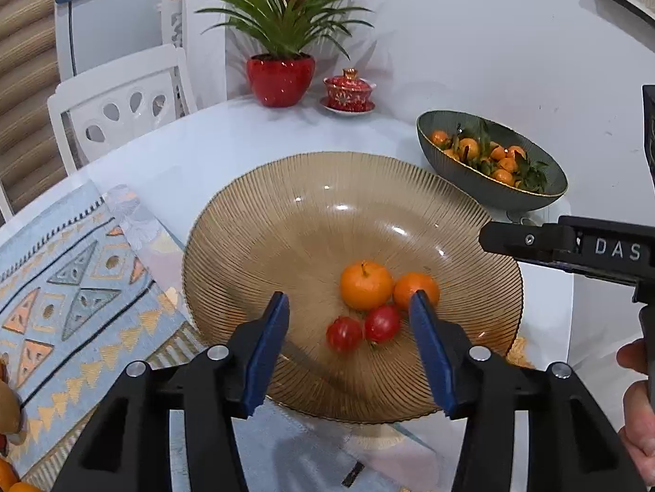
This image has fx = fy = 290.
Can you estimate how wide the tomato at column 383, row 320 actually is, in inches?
around 1.1 in
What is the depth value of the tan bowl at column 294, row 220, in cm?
around 29.4 cm
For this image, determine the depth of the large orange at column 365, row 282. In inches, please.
around 9.1 in
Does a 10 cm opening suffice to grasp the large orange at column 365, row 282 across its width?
yes
